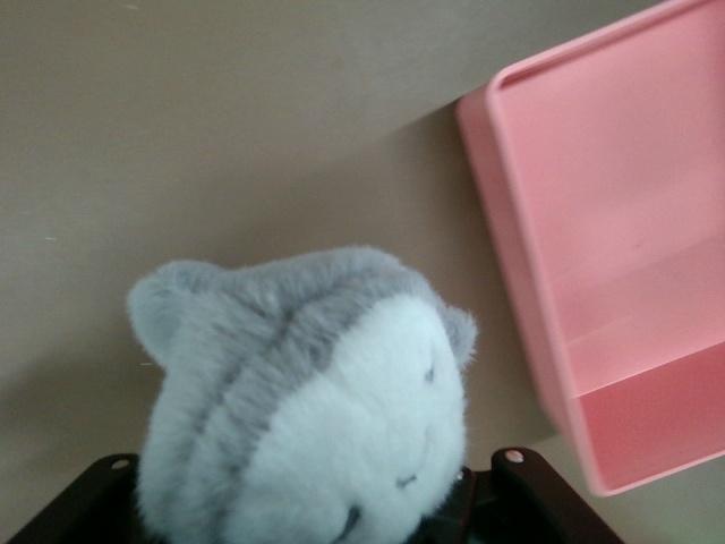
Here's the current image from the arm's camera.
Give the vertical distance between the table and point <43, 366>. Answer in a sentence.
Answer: Its height is 0.0 centimetres.
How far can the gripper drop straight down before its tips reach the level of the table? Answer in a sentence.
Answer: I'd estimate 21.0 centimetres.
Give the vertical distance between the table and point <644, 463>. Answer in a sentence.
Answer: It's 8.4 centimetres up.
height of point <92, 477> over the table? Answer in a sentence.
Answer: It's 26.9 centimetres up.
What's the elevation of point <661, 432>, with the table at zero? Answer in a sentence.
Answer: It's 6.4 centimetres up.
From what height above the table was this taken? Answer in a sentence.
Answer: It's 34.8 centimetres up.
